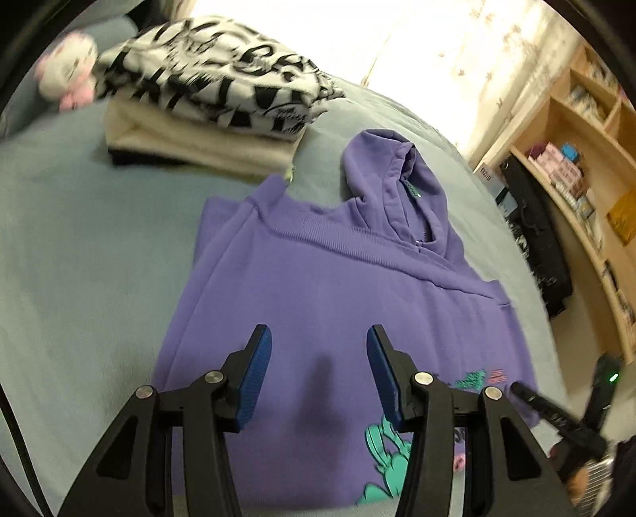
Can you tell how far pixel (493, 312) is from the camera? Round it. -> 13 inches.
How far into the scene is pixel (484, 124), counting from the camera? Round it. -> 35 inches.
From where this photo was taken, how far away is pixel (358, 341)? Round it. -> 8 inches.
nearer the camera? pixel (179, 209) or pixel (442, 150) -> Pixel (179, 209).
How far back from the lens is pixel (216, 240)? Round it. -> 8 inches.
